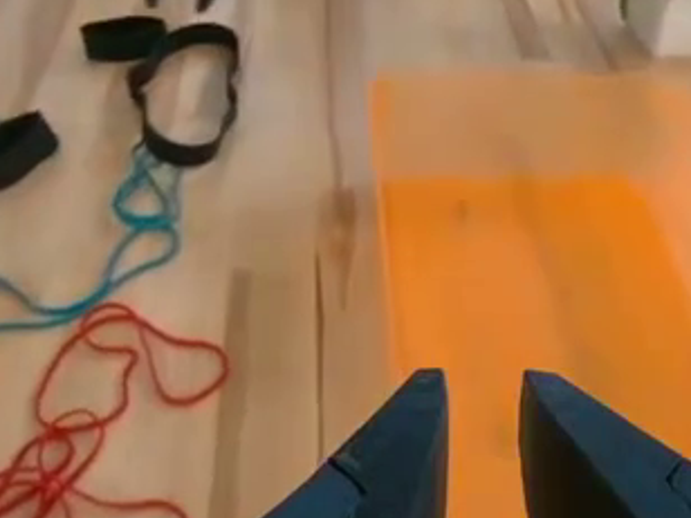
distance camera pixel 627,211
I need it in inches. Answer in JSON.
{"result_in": 16.7}
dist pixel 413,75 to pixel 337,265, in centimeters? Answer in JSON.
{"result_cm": 11.0}
